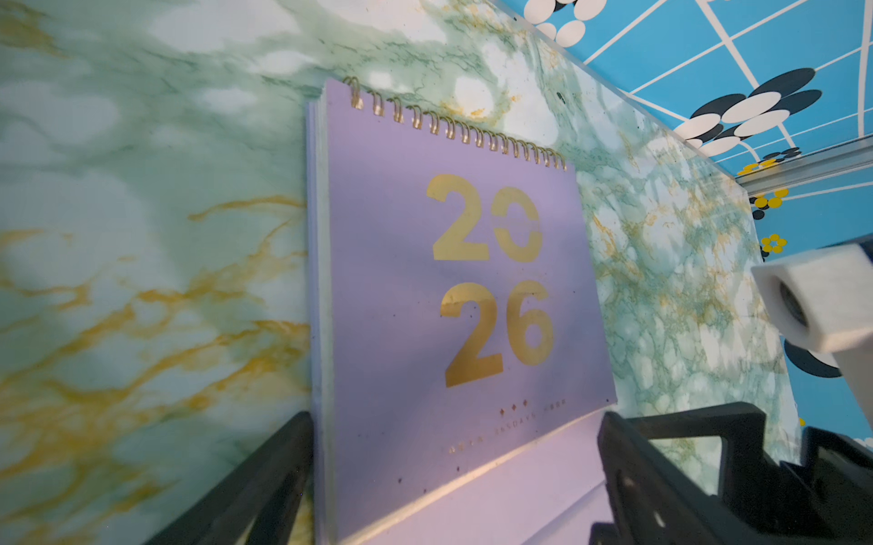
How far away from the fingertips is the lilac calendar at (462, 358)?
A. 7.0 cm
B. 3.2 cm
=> B
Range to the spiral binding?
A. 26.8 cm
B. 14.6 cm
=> B
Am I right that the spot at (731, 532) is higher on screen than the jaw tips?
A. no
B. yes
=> A
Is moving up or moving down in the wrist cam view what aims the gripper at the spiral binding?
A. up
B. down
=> A
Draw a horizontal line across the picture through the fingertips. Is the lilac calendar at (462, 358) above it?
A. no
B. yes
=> B
